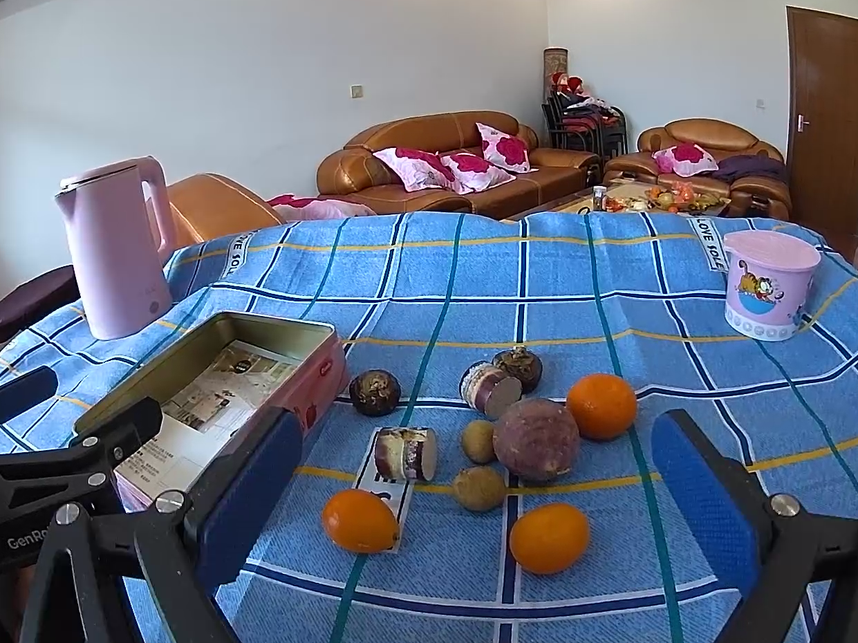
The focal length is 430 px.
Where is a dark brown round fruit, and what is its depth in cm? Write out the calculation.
Location: (375, 392)
Opposite edges: (349, 395), (401, 390)
Apparent size = sqrt((401 - 349)**2 + (395 - 390)**2) = 52 px
Real size ~ 3.8 cm
Distance from the camera = focal length * real size / apparent size = 430 * 3.8 / 52 = 31.4 cm
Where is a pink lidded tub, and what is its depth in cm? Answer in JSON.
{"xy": [769, 285], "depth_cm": 31.4}
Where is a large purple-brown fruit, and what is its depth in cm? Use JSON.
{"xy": [536, 447], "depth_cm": 21.2}
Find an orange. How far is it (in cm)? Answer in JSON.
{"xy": [602, 406], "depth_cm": 24.9}
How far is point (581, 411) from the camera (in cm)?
25.5
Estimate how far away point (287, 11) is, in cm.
202.6
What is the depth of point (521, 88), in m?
3.894
